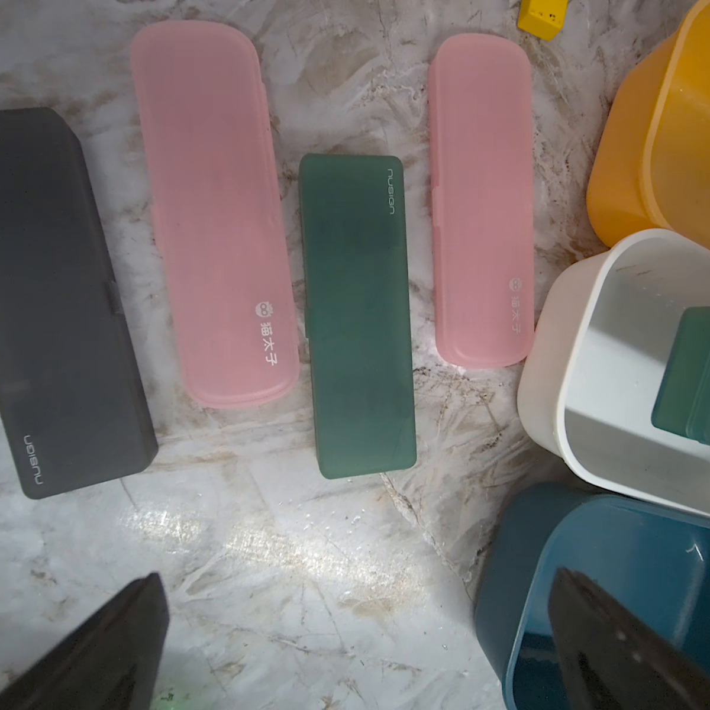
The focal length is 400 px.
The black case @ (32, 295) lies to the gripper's left.
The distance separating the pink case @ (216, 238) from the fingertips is 21.5 cm.
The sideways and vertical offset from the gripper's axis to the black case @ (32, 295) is 17.7 cm left and 2.3 cm up.
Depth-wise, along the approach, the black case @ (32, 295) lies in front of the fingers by 14.9 cm.
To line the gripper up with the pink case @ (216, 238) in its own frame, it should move 8.7 cm left and 4.4 cm up.
